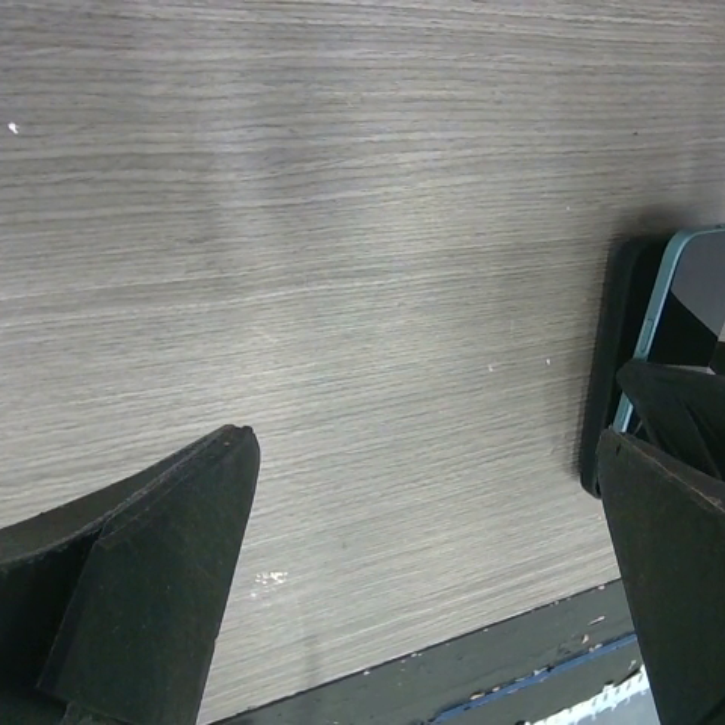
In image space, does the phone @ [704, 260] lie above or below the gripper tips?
above

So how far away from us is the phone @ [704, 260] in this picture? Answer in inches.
11.9 inches

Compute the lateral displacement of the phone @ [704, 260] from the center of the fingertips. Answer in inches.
right 5.5 inches

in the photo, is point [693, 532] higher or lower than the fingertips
lower

